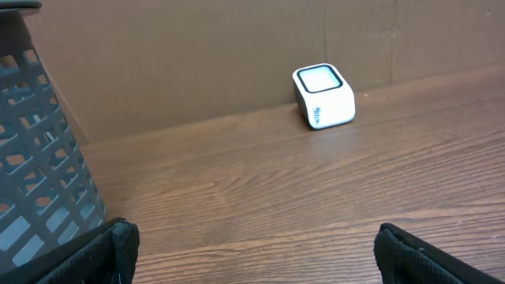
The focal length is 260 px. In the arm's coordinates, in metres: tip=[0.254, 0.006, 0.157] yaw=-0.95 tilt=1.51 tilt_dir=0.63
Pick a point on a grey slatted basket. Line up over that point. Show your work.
Grey slatted basket: at (39, 158)
Spot straight below the gripper: below the picture
Gap right in the picture ≈ -0.202 m
Gap up in the picture ≈ 0.128 m
Picture right, in the arm's axes = (cos(yaw), sin(yaw)) = (cos(-0.95), sin(-0.95)) = (0.582, -0.813)
Picture up, in the arm's axes = (-sin(yaw), cos(yaw)) = (0.813, 0.582)
Move = gap right × picture right + gap up × picture up = -0.202 × (0.582, -0.813) + 0.128 × (0.813, 0.582) = (-0.014, 0.239) m
Target = tip + move = (0.254, 0.006) + (-0.014, 0.239) = (0.240, 0.245) m
Length of the move = √((-0.014)² + 0.239²) = 0.239 m
Already lined up (within 0.02 m)? 0.239 ≥ 0.02, so no
